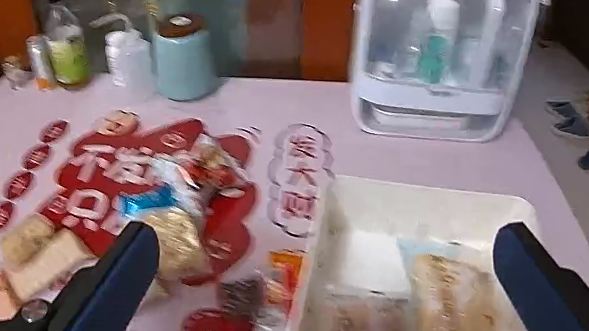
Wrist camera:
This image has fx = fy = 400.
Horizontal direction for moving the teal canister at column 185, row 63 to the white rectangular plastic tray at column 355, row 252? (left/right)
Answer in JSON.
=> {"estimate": "right"}
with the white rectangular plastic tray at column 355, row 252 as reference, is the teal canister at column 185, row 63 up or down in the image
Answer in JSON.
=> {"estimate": "up"}
